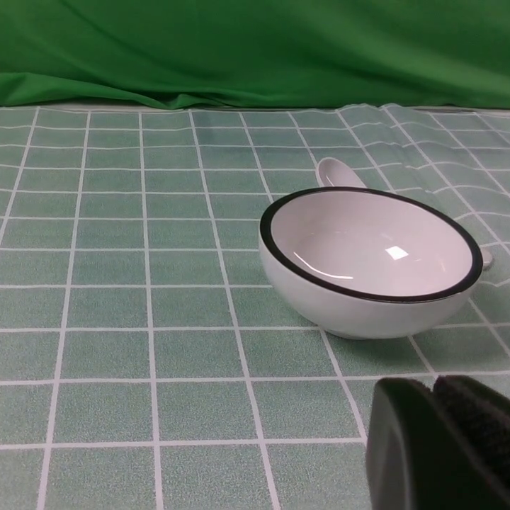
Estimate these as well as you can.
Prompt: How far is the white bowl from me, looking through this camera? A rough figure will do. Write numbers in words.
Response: Three hundred sixty-eight millimetres.

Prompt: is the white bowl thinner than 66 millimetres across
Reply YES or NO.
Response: NO.

